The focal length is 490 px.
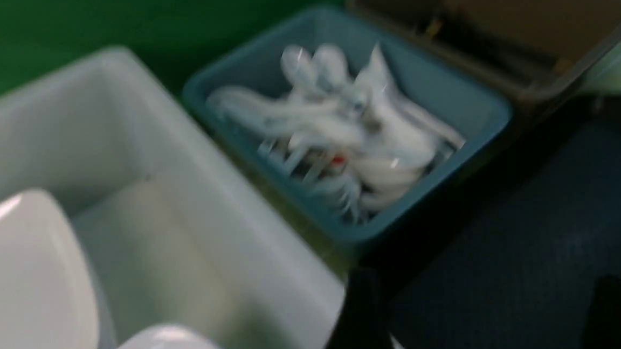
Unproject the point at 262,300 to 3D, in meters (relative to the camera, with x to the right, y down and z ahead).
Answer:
(-0.041, 0.107, 0.413)

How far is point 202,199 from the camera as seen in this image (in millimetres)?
439

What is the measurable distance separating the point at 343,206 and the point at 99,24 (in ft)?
1.06

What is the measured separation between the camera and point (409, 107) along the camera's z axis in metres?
0.56

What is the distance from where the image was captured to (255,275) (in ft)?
1.31

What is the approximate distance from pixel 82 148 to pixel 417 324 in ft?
1.31

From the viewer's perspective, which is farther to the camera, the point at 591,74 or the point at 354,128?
the point at 591,74

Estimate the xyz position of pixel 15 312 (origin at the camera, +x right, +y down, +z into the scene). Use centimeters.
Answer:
(-27.4, 12.9, 45.4)

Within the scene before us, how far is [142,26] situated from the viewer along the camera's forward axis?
1.798 feet

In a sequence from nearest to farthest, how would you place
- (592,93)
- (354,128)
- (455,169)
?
(455,169) < (354,128) < (592,93)

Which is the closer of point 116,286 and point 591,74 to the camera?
point 116,286

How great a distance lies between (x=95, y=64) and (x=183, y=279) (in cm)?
24.5

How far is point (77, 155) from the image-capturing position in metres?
0.54

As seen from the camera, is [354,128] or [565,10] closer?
[354,128]

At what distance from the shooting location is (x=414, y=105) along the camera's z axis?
1.915ft

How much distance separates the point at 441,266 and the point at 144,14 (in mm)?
416

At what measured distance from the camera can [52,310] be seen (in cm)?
44.3

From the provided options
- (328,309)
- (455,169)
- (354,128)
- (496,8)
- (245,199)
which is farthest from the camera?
(496,8)

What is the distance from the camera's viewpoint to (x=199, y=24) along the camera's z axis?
588 millimetres

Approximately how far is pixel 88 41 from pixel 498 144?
473mm

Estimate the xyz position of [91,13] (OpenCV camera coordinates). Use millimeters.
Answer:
(-227, -167, 510)

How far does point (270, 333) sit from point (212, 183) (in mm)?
146

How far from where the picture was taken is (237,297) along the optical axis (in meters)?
0.48
